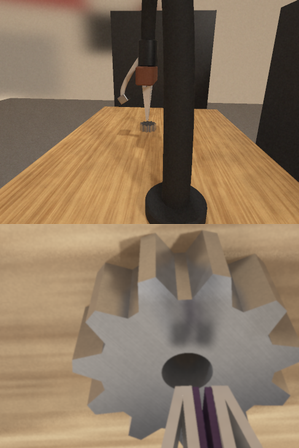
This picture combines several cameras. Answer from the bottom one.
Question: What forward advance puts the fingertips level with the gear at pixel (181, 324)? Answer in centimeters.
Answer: 1.1 cm

